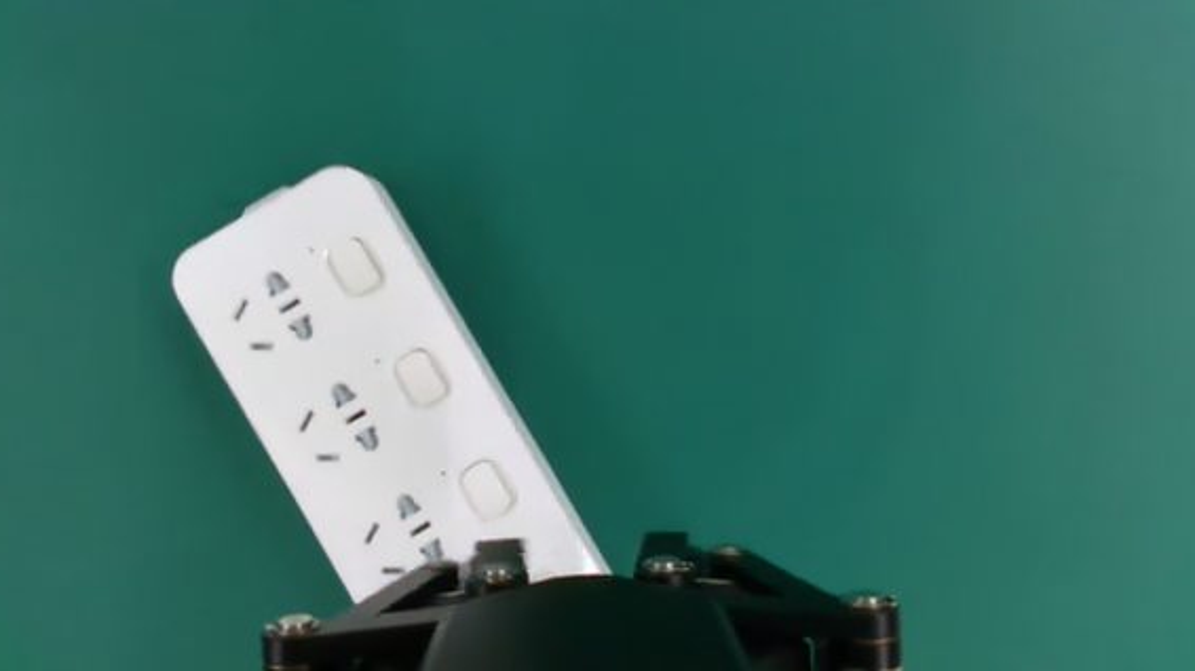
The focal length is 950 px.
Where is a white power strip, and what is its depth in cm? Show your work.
Pixel: (402, 448)
Opposite edges: (282, 474), (482, 357)
Size in pixels = √((482 − 282)² + (474 − 357)²) = 232 px
Physical size ≈ 7.6 cm
Depth = focal length × physical size ÷ size in pixels = 950 × 7.6 ÷ 232 = 31.1 cm
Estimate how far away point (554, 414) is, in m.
0.34
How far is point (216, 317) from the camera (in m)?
0.31
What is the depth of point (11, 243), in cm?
34.1
